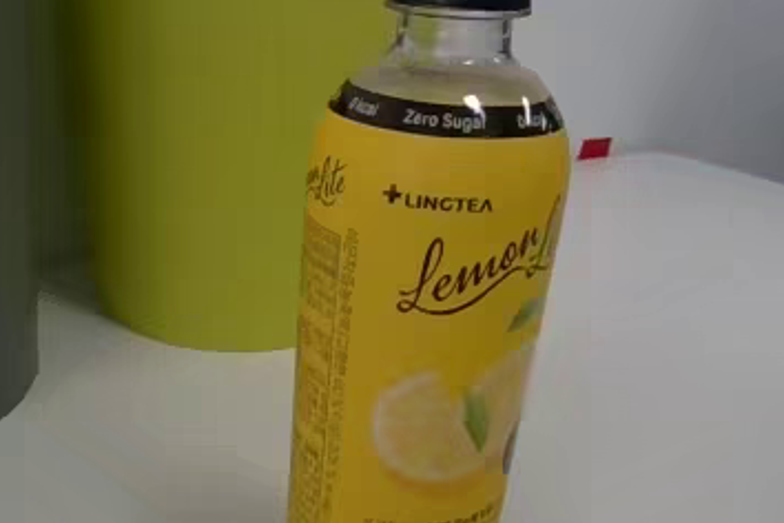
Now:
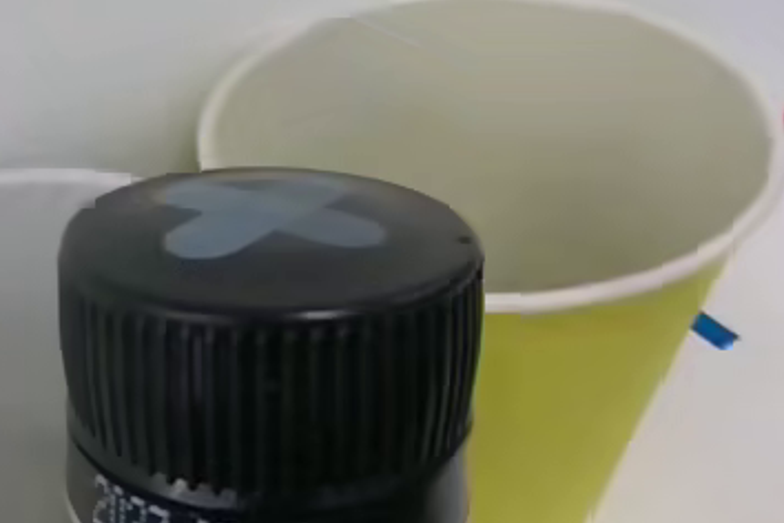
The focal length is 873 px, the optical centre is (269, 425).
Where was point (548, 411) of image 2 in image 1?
[281, 3]
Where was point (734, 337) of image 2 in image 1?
hidden
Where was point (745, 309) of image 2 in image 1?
hidden
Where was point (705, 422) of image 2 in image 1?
hidden
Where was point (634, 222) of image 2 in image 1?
out of view
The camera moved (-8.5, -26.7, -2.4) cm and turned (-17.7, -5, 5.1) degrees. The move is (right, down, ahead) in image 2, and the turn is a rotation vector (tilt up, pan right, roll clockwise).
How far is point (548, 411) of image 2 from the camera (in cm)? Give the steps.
Match in image 1: (281, 3)
Lens distortion: small
With the camera's turn undone = (281, 3) rotated by (17.7, 5, -5.1) degrees = (309, -409)
Disparity in y = -409 - 411 = -820 px
Pixels from centre = -409 - 425 = -834 px
Depth = (focal length * move down - pixels from centre * move ahead) / disparity = (873 * (-26.7) - (-834) * (-2.4)) / (-820) = (-23309.1 - 2001.6) / (-820) = -25310.7 / (-820) = 30.9 cm
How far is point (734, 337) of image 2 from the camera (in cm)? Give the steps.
Match in image 1: hidden, so can't triangulate
Depth by eye ~ 54.2 cm
